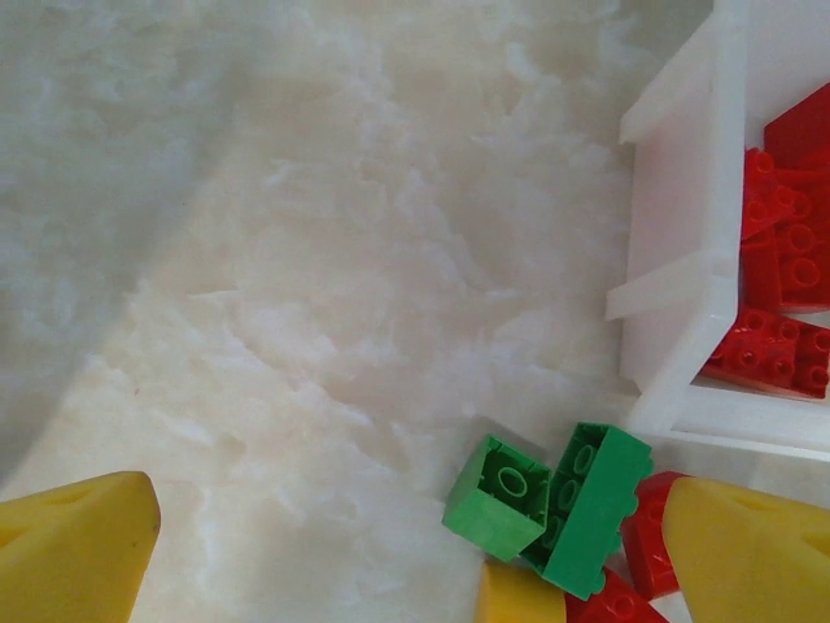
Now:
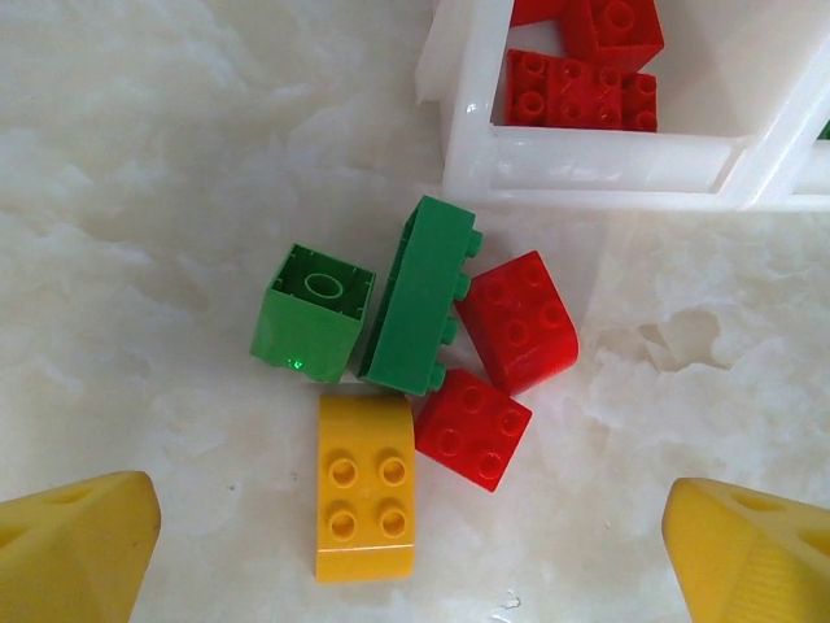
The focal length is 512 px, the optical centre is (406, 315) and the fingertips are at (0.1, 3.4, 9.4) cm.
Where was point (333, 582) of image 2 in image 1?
out of view
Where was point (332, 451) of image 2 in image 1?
out of view
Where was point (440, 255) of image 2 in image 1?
[618, 480]
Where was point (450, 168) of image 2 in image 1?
[641, 409]
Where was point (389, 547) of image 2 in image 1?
out of view
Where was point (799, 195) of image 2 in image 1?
out of view
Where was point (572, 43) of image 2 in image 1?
[755, 291]
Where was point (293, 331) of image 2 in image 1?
[485, 520]
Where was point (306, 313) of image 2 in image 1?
[499, 510]
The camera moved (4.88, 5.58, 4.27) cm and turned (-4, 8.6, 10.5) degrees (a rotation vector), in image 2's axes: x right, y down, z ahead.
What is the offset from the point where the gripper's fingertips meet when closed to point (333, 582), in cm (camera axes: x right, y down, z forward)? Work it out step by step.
Match in image 1: out of view, so can't triangulate
Depth ≈ 16.4 cm
Right of the camera = (x − centre x) × depth ÷ focal length = (333 − 406) × 16.4 ÷ 512 = -2.3 cm
Down from the camera = (y − centre y) × depth ÷ focal length = (582 − 315) × 16.4 ÷ 512 = 8.6 cm
From the fingertips = (right, down, depth) − fingertips = (-2.3, 8.6, 16.4) − (0.1, 3.4, 9.4) = (-2.4, 5.2, 7.0) cm
If I closed now, would that point be between the fingertips? no
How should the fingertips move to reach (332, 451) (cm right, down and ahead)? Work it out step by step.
Match in image 1: out of view, so can't triangulate
Depth ≈ 16.4 cm
Right of the camera = (x − centre x) × depth ÷ focal length = (332 − 406) × 16.4 ÷ 512 = -2.4 cm
Down from the camera = (y − centre y) × depth ÷ focal length = (451 − 315) × 16.4 ÷ 512 = 4.4 cm
From the fingertips = (right, down, depth) − fingertips = (-2.4, 4.4, 16.4) − (0.1, 3.4, 9.4) = (-2.5, 1.0, 7.0) cm
If I closed now, would that point be between the fingertips? no
